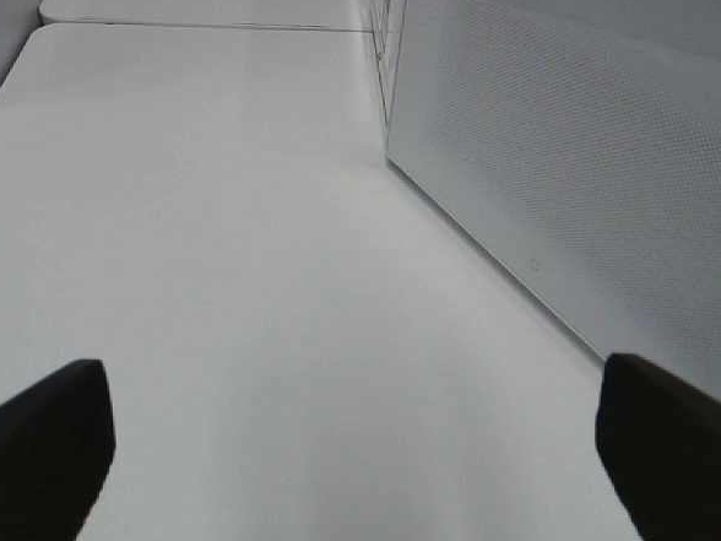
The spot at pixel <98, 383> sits 12 cm from the camera.
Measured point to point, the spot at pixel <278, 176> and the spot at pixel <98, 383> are 40 cm apart.
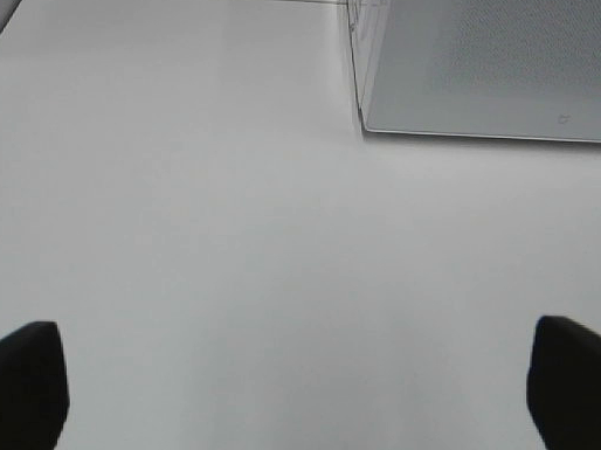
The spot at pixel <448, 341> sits 39 cm from the camera.
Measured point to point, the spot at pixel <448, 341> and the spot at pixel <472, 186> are 16 cm apart.
